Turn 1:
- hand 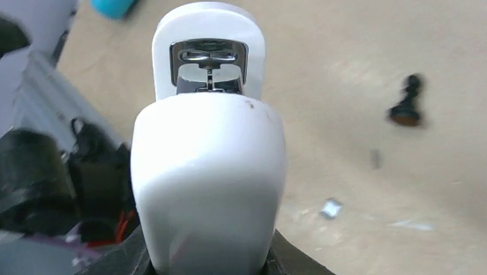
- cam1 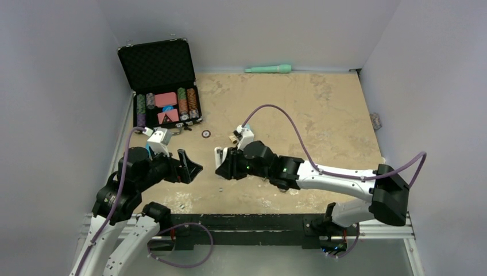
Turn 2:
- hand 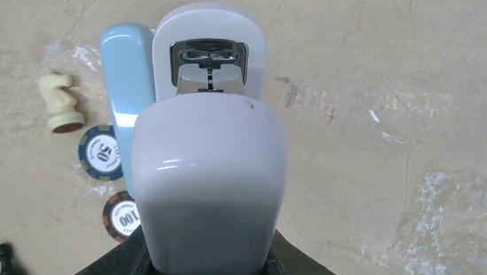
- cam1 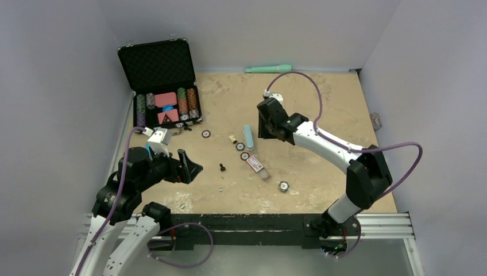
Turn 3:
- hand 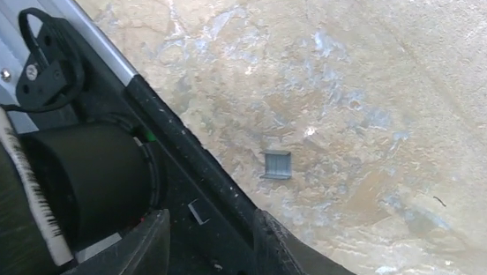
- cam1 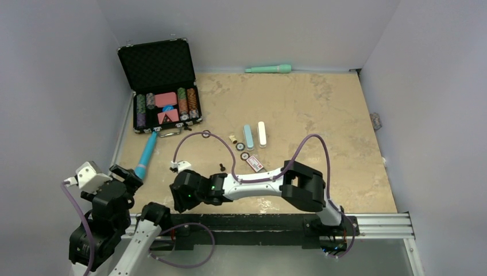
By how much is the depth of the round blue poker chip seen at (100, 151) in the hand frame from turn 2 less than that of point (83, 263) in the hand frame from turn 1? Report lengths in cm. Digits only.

18

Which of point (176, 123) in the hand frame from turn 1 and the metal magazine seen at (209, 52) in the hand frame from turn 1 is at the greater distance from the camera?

metal magazine seen at (209, 52) in the hand frame from turn 1

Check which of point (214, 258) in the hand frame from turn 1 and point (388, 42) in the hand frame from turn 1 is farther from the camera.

point (388, 42) in the hand frame from turn 1

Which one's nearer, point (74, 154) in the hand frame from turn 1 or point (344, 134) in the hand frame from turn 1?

point (344, 134) in the hand frame from turn 1

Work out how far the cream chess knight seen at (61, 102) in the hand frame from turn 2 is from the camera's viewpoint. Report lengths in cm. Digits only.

25

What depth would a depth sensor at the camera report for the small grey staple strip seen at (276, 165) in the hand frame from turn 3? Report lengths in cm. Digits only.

19

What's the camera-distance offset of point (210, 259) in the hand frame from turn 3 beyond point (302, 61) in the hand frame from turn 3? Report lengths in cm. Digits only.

3

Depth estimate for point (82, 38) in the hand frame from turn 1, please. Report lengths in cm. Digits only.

50

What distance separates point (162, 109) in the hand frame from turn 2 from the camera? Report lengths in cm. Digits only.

7

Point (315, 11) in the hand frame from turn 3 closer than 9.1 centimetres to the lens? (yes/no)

no

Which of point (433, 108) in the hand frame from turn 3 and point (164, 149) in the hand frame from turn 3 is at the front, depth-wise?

point (433, 108) in the hand frame from turn 3

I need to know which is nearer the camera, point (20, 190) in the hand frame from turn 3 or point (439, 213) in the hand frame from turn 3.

point (20, 190) in the hand frame from turn 3

